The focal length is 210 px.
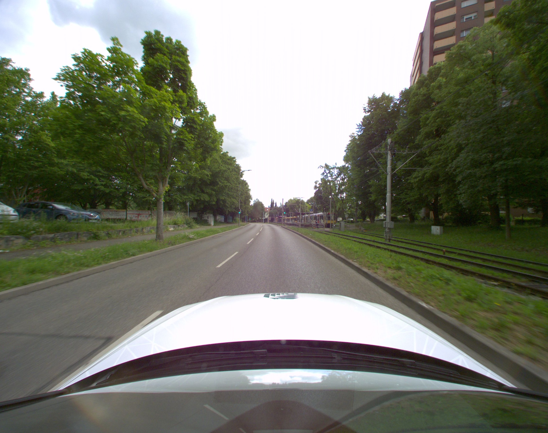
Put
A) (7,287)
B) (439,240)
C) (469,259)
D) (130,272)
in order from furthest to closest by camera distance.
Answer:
(439,240) → (469,259) → (130,272) → (7,287)

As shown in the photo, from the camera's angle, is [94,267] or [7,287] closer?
[7,287]

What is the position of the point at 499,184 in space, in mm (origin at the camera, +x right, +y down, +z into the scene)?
(13450, -1858, 12432)

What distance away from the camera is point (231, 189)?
35789 mm

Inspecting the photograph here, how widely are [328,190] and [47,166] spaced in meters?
60.5

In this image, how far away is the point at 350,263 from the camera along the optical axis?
20.4ft

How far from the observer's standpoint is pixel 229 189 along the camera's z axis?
3524 centimetres

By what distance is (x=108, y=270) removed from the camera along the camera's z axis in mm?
6115

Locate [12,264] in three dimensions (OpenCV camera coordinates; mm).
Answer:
(-6227, 1146, 4817)

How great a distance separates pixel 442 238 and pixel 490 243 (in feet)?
11.7

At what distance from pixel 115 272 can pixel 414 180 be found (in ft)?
83.2

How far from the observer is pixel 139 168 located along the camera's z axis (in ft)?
34.3

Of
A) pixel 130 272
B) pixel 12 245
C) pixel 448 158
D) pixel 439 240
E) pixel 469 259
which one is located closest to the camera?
pixel 130 272

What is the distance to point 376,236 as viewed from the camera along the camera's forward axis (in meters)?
21.5

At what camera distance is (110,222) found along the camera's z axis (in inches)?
506

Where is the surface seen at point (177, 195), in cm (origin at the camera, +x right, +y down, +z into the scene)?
(-1252, -237, 2554)

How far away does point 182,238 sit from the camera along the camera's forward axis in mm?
12993

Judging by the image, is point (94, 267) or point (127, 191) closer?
point (94, 267)

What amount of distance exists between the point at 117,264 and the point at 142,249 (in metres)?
1.99

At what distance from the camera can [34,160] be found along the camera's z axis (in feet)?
64.7

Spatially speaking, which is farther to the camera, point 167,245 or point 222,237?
point 222,237

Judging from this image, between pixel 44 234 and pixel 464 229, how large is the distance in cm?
2938

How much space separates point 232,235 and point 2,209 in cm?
1217
